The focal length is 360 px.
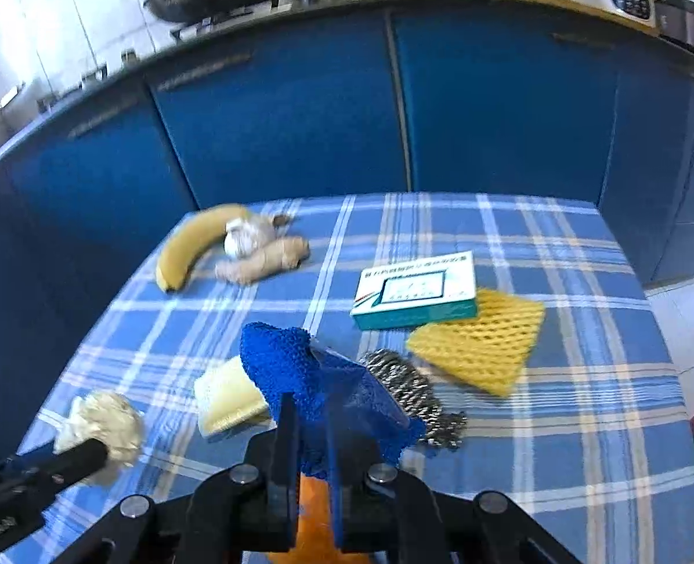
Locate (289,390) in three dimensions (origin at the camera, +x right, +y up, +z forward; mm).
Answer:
(-19, -36, 114)

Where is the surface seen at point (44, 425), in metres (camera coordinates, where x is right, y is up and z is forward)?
(-0.281, -0.130, 0.223)

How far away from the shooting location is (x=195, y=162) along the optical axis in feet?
1.770

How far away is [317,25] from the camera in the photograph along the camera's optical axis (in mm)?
424

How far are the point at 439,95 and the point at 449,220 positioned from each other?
28.9cm

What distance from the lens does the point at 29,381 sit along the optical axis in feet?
1.884

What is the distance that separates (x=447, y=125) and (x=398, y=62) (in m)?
0.134

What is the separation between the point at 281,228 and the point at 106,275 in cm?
52.7

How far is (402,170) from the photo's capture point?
595 millimetres

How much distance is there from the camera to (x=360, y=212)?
15.31 inches

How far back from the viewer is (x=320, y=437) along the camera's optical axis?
0.349 ft

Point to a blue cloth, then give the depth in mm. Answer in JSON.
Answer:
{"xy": [310, 387], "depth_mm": 113}

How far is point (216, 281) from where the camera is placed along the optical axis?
13.50 inches

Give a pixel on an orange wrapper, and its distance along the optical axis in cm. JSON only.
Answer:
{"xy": [315, 550], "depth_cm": 12.5}

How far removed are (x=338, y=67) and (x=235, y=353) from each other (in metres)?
0.441

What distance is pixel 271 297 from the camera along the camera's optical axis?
1.016ft

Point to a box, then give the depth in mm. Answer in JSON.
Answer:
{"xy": [417, 292], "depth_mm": 245}

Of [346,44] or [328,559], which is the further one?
[346,44]

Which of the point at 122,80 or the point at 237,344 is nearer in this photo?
the point at 237,344
